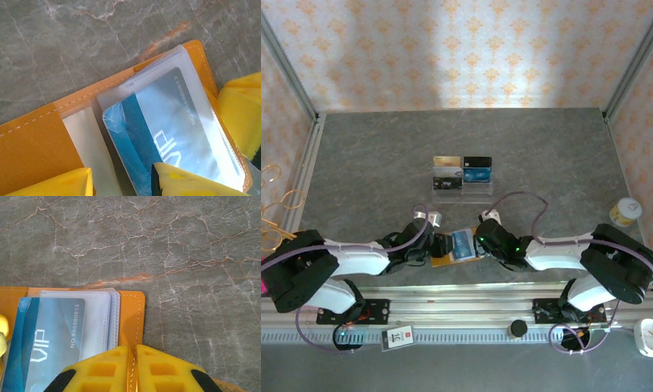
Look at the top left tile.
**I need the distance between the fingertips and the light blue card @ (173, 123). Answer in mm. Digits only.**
37

